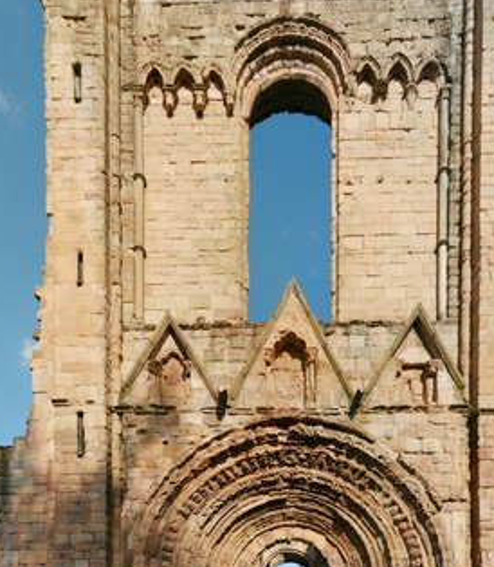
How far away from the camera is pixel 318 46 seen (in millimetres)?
13027

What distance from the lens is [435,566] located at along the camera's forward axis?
37.8ft

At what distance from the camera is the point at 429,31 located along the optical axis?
12.7 meters

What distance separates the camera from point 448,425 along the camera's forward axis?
11664 mm

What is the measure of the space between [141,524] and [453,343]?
545cm

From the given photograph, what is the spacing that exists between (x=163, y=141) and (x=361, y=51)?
12.2ft

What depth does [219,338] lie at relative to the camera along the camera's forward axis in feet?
40.4

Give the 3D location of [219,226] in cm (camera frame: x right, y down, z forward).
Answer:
(-46, -97, 1286)

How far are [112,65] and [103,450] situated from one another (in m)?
6.15

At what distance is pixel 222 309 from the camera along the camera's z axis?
12.7 meters

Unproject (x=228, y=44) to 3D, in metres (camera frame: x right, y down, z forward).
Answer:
(-0.32, -4.10, 12.95)

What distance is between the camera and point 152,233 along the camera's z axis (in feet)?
42.4

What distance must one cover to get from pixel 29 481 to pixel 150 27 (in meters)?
7.68

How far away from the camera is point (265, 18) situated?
12.9 m

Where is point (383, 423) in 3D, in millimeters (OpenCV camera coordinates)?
(2072, 2099, 11795)

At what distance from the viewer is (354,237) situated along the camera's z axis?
499 inches

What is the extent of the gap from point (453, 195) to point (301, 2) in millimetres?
4212

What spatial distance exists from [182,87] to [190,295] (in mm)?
3583
